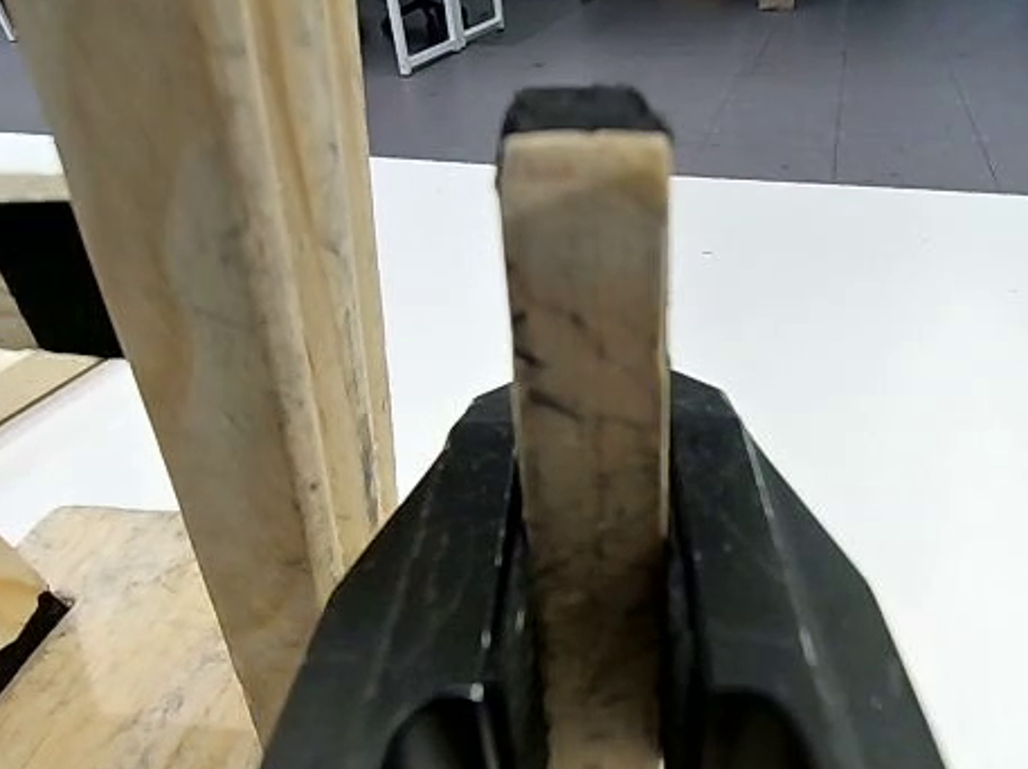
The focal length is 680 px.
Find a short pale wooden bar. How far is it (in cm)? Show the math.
Location: (583, 261)
Edges: (518, 465), (669, 465)
Size in pixels = 669 − 518 = 151 px
Actual size ≈ 1.3 cm
Depth = focal length × actual size ÷ size in pixels = 680 × 1.3 ÷ 151 = 5.9 cm
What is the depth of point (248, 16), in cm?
6.1
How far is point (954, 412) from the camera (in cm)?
25.5
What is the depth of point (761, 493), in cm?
6.5
